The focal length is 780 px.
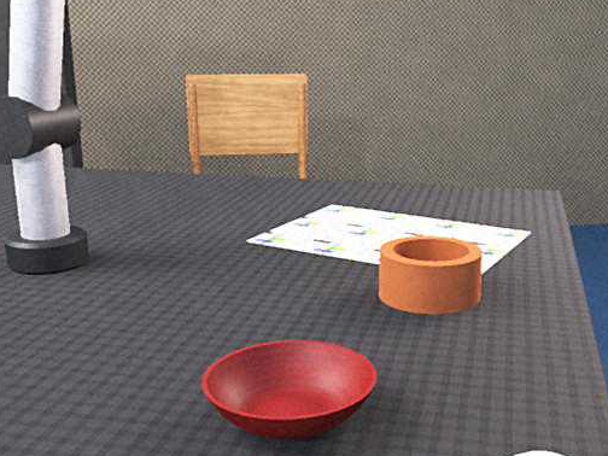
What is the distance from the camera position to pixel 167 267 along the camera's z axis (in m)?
0.88

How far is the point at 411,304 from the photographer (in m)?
0.73

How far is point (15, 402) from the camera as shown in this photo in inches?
23.00

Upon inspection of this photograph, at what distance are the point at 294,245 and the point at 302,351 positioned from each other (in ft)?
1.19

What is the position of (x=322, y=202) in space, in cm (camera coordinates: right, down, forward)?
(2.9, -3.8, 116.0)

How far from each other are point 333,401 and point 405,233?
461 millimetres

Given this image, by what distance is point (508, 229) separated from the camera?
1.00 metres

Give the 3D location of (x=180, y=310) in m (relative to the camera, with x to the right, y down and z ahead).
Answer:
(-0.116, 0.078, 0.750)

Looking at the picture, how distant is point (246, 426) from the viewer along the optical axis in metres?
0.50

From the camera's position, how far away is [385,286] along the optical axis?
0.75m

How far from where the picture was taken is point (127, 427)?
1.782ft

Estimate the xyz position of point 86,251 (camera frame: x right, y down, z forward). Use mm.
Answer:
(-239, 26, 889)

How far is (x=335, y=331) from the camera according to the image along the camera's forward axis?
0.69 metres

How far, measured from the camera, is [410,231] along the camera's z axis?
1.00 meters
